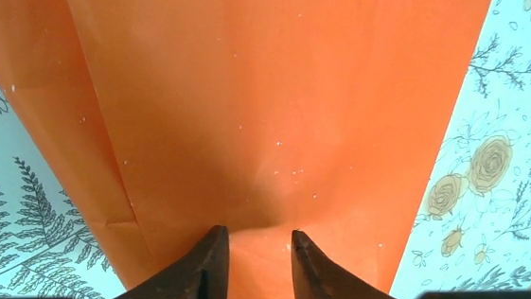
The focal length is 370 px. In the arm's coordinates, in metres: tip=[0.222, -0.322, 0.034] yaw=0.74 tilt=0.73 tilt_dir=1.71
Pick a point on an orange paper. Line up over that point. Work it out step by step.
Orange paper: pixel (262, 98)
Going straight down, the gripper lands at: (248, 227)
Gap right in the image ≈ 0.005 m
Gap up in the image ≈ 0.053 m
Image right, in the arm's axes = (cos(yaw), sin(yaw)) = (cos(0.74), sin(0.74)) = (0.738, 0.674)
Image up, in the arm's axes = (-sin(yaw), cos(yaw)) = (-0.674, 0.738)
Move = gap right × image right + gap up × image up = 0.005 × (0.738, 0.674) + 0.053 × (-0.674, 0.738) = (-0.032, 0.042) m
Target = tip + move = (0.222, -0.322) + (-0.032, 0.042) = (0.190, -0.280) m
Distance to move = √((-0.032)² + 0.042²) = 0.053 m
Lined up before moving (within 0.02 m)? 0.053 ≥ 0.02, so no
